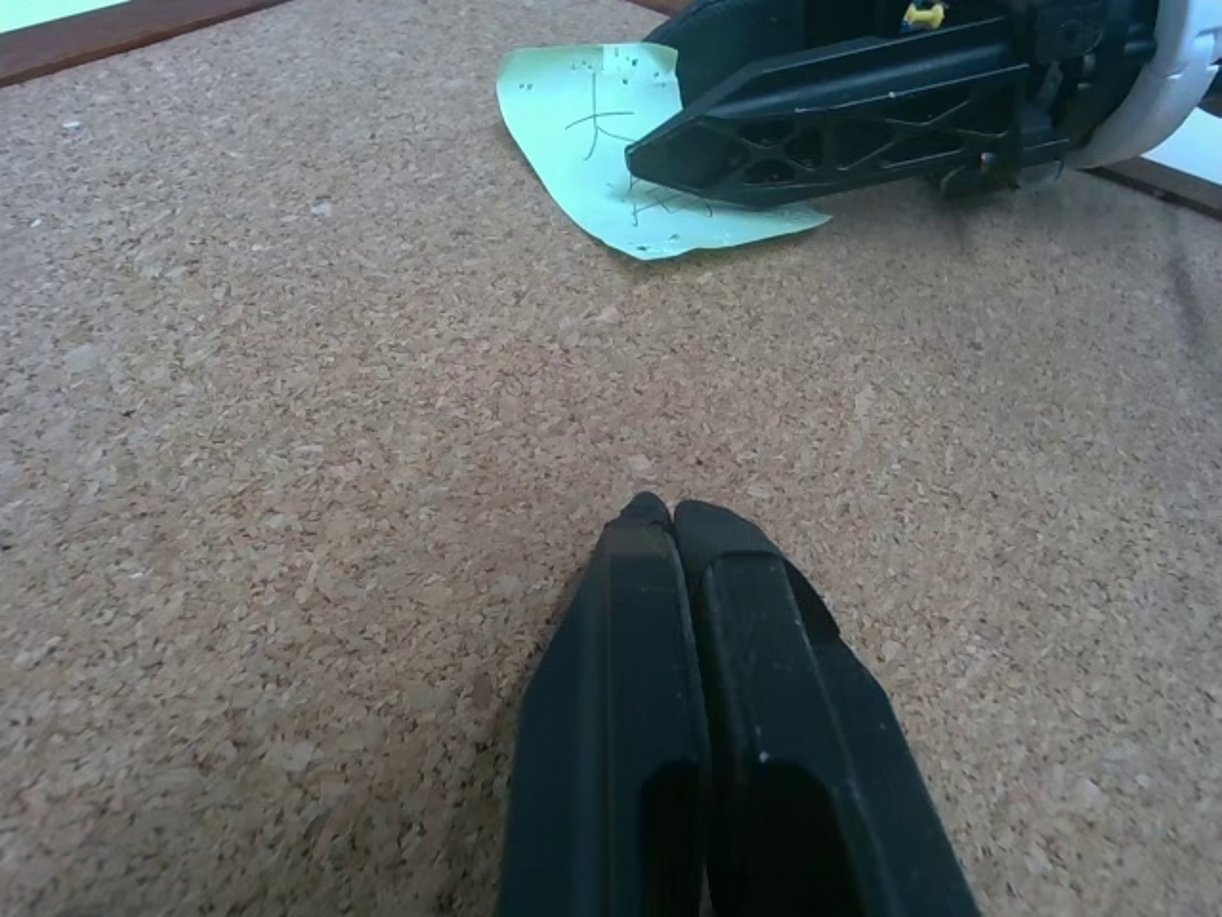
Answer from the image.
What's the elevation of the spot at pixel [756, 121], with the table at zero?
23 millimeters
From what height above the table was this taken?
87 millimeters
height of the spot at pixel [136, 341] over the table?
0 millimeters
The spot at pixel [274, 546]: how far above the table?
0 millimeters
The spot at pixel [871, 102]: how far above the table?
30 millimeters
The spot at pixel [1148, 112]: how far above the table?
36 millimeters
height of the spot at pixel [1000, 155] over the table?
22 millimeters
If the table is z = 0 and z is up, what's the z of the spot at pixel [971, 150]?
22 millimeters
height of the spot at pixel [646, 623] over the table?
25 millimeters
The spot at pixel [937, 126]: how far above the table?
27 millimeters
